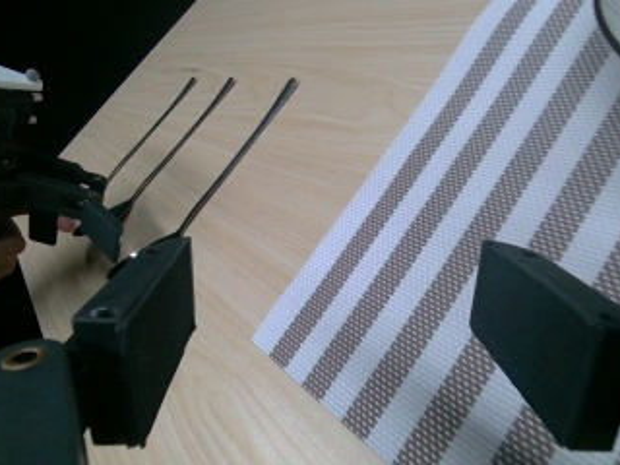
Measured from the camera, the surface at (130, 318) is 0.066m away.
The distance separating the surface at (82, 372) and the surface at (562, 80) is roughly 0.200m.
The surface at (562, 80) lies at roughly 0.178m from the camera.
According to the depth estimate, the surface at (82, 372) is 0.064m from the camera.
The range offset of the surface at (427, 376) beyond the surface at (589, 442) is 0.071m.
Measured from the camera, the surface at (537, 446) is 0.116m away.
